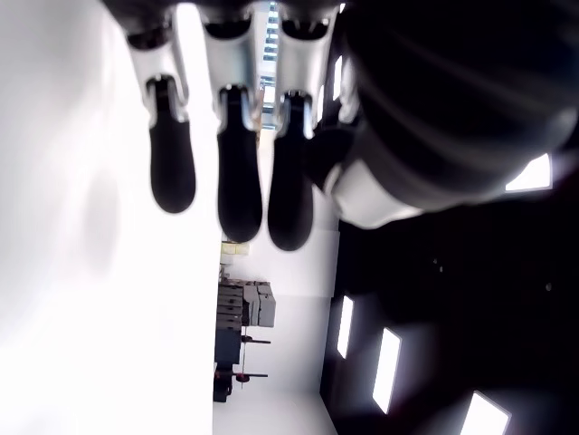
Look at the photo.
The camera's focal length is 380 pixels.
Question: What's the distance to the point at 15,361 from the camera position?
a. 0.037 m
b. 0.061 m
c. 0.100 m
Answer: b.

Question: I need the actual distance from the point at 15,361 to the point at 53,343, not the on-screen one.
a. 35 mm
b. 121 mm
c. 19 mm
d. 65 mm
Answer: c.

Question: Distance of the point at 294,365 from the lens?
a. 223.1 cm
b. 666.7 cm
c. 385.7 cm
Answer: c.

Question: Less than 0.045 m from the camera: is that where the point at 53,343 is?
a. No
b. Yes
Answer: a.

